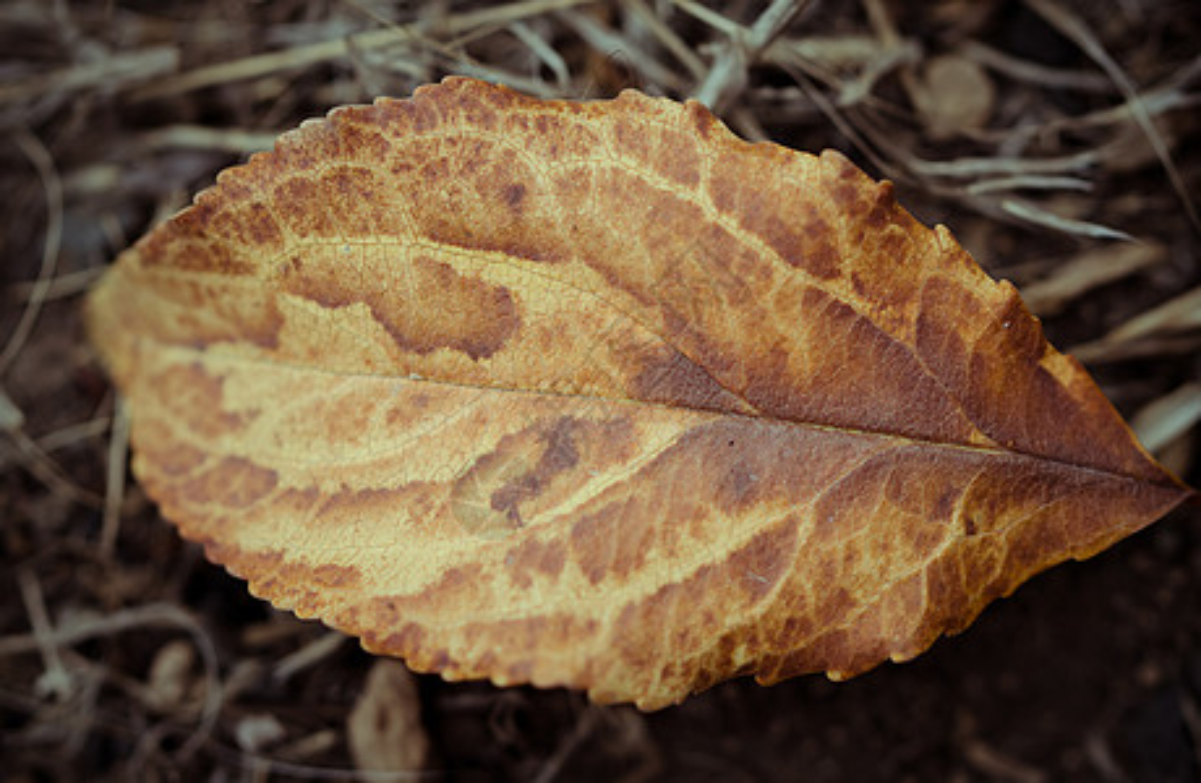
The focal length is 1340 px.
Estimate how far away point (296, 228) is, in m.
0.091
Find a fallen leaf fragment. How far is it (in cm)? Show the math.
Location: (599, 400)
Opposite edges: (90, 322), (1186, 494)
Size in pixels = √((1186 − 90)² + (494 − 322)²) = 1109 px
Actual size ≈ 7.3 cm
Distance = focal length × actual size ÷ size in pixels = 1340 × 7.3 ÷ 1109 = 8.8 cm
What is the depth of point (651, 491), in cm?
8.7
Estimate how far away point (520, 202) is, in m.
0.088
